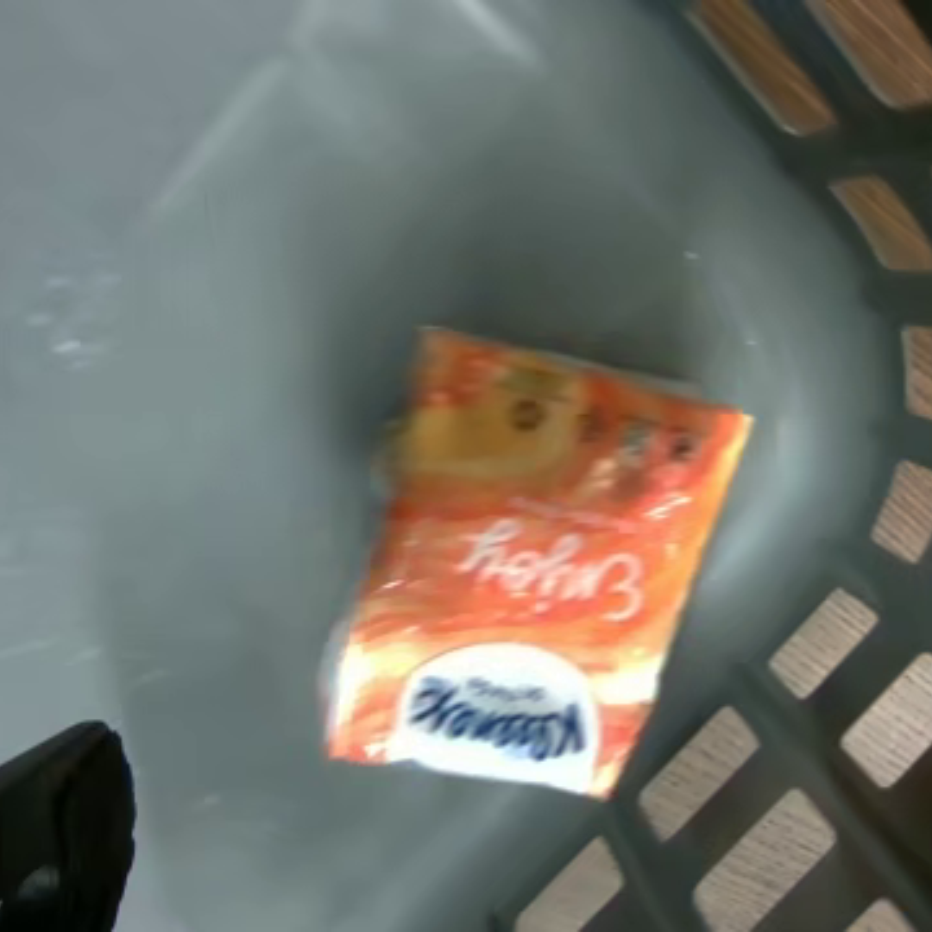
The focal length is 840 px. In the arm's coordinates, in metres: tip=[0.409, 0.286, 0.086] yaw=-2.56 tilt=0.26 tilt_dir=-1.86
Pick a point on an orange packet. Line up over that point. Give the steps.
Orange packet: at (563, 464)
Spot straight below the gripper: (482, 609)
Offset right in the picture ≈ 0.012 m
Offset up in the picture ≈ 0.024 m
Picture right, in the arm's axes = (cos(yaw), sin(yaw)) = (cos(-2.56), sin(-2.56)) = (-0.836, -0.549)
Picture up, in the arm's axes = (-sin(yaw), cos(yaw)) = (0.549, -0.836)
Move = offset right · picture right + offset up · picture up = 0.012 · (-0.836, -0.549) + 0.024 · (0.549, -0.836) = (0.003, -0.027) m
Goal = tip + move = (0.409, 0.286) + (0.003, -0.027) = (0.412, 0.259) m
Distance to move = √(0.003² + (-0.027)²) = 0.027 m
Lined up to begin with (within 0.02 m)? 0.027 ≥ 0.02, so no
